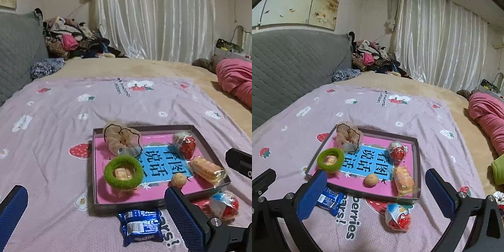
- depth at the blue snack packet @ (140, 226) (cm): 23.1
- estimated depth of point (152, 131) (cm): 46.7
- point (214, 192) camera range (cm): 30.2
- larger camera distance point (102, 182) or point (117, 184): point (102, 182)
- point (115, 229) / point (214, 192) distance (cm): 22.6
- estimated depth of point (115, 229) (cm): 24.0
- proximity winner point (17, 198) vs point (109, 24): point (17, 198)
